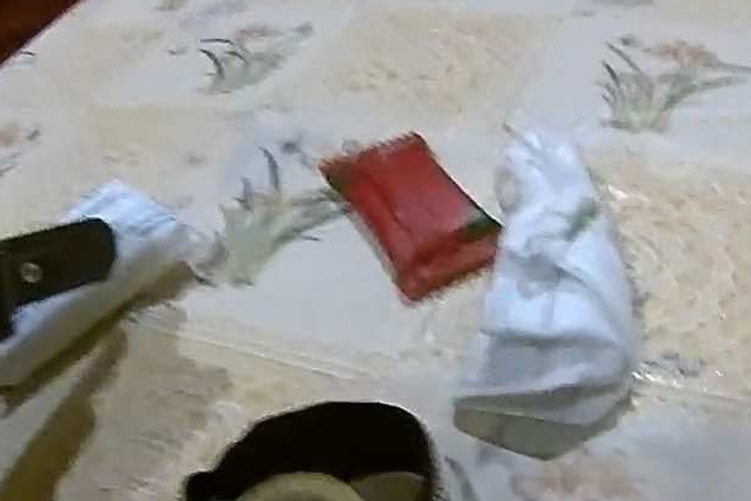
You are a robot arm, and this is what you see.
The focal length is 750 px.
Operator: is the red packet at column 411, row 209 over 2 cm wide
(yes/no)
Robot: yes
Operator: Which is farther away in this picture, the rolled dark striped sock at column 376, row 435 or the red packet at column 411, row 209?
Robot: red packet
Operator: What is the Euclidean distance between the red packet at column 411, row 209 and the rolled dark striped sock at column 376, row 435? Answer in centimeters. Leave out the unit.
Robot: 9
